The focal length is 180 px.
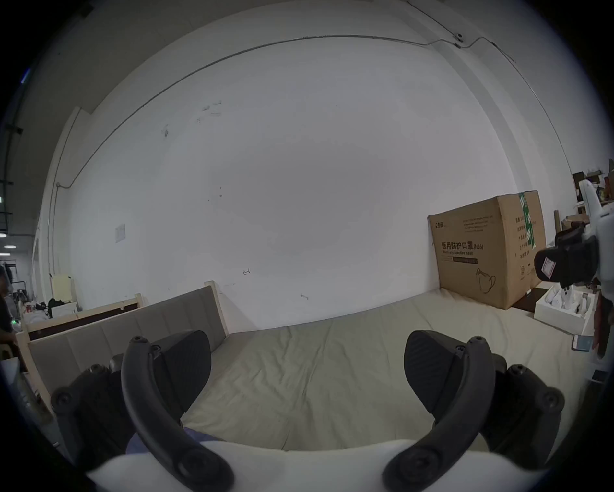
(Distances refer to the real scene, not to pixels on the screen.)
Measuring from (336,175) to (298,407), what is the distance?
118.0 cm

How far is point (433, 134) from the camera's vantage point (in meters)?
1.060

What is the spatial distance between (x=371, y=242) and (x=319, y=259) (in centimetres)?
34.3

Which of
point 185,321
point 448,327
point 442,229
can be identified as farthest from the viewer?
point 442,229

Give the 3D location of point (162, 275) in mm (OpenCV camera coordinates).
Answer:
(-1146, 233, 1161)

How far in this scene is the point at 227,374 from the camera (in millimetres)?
608

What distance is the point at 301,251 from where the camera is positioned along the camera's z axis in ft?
3.657

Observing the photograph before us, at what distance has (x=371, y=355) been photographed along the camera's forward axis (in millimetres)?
588

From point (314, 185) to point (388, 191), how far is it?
48.4cm

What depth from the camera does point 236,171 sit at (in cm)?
114.7

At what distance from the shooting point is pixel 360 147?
1106mm

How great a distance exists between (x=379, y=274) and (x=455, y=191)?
2.881 feet

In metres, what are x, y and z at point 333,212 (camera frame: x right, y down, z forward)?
(0.164, -0.208, 1.111)

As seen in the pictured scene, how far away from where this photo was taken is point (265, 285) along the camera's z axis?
1120mm

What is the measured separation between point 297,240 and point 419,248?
81.0 cm

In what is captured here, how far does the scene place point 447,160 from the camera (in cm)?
105.9

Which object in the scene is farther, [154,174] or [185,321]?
[154,174]

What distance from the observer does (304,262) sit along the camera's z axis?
1.112 meters

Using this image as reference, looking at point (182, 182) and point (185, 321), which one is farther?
point (182, 182)

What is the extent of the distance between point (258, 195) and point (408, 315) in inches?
44.24

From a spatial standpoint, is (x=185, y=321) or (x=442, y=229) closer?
(x=185, y=321)

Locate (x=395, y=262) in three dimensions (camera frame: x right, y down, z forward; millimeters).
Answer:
(561, 101, 1084)

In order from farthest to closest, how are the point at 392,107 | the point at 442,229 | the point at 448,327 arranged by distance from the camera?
1. the point at 392,107
2. the point at 442,229
3. the point at 448,327
